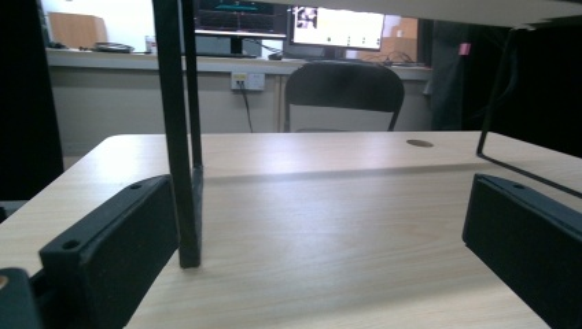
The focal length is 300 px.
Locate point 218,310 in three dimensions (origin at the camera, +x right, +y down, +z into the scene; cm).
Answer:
(-4.8, 9.6, 19.7)

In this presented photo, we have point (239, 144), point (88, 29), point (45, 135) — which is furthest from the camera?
point (88, 29)

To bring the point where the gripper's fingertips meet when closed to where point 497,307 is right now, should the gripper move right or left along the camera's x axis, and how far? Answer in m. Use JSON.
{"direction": "right", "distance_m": 0.137}

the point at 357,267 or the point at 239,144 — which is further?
the point at 239,144

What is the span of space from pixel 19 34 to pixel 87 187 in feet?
3.330

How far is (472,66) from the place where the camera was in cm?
143.6

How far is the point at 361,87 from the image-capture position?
3.607ft

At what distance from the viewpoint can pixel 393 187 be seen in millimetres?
398

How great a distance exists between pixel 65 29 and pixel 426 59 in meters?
3.656

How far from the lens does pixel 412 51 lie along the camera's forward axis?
203.1 cm

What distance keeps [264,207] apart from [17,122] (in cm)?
114.9

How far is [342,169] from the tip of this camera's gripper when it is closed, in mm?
347

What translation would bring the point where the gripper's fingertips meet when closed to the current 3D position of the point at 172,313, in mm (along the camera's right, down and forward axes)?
(-86, 88, 77)

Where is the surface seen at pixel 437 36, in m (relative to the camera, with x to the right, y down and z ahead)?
(0.729, -0.643, 1.479)

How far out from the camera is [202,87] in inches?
58.78

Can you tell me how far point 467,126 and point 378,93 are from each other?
0.737 metres

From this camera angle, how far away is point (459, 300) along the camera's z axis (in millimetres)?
215

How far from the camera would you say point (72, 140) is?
1.394 m

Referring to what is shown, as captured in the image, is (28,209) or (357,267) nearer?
(357,267)

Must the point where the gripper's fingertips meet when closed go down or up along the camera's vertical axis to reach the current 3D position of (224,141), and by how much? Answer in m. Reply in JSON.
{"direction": "up", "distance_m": 0.050}

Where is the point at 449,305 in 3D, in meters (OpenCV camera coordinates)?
(0.113, 0.100, 0.211)

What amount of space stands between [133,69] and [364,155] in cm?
126.0

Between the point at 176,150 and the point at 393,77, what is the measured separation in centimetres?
101.2

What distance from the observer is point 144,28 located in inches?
129.17

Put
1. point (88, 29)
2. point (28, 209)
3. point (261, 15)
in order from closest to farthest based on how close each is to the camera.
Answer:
1. point (28, 209)
2. point (261, 15)
3. point (88, 29)

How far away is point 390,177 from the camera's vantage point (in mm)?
432

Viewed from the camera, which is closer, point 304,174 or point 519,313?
point 519,313
